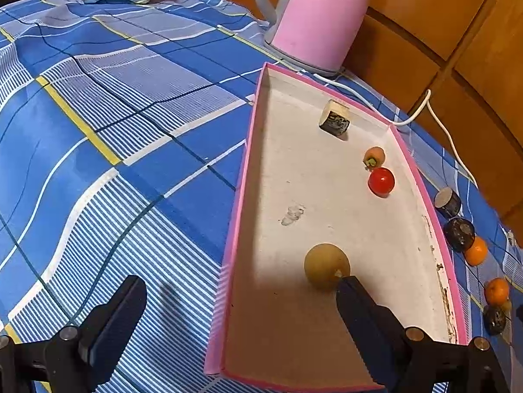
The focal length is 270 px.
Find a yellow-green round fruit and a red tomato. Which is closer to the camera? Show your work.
Yellow-green round fruit: pixel (324, 264), depth: about 13.9 cm
Red tomato: pixel (380, 182), depth: about 22.1 cm
Compare the depths: 13.9 < 22.1
Closer to the camera: yellow-green round fruit
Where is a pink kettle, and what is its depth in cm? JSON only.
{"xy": [321, 5], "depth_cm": 29.8}
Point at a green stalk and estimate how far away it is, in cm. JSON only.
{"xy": [374, 156], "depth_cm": 24.7}
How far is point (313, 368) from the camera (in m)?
0.119
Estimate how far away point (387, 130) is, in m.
0.301
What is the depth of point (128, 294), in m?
0.090
